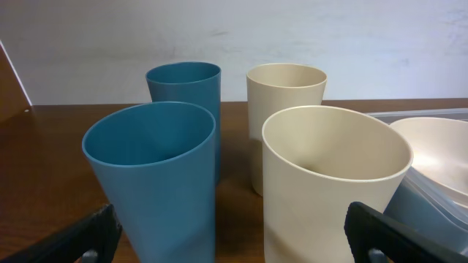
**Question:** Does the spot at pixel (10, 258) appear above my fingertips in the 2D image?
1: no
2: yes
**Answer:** 1: no

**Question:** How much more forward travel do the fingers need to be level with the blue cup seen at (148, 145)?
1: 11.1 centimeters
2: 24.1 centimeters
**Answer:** 1: 11.1 centimeters

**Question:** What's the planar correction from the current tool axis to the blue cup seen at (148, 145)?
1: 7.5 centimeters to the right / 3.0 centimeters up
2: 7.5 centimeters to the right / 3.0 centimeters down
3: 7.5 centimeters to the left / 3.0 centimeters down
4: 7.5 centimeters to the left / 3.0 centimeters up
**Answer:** 3: 7.5 centimeters to the left / 3.0 centimeters down

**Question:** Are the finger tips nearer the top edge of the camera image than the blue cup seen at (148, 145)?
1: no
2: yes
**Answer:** 1: no

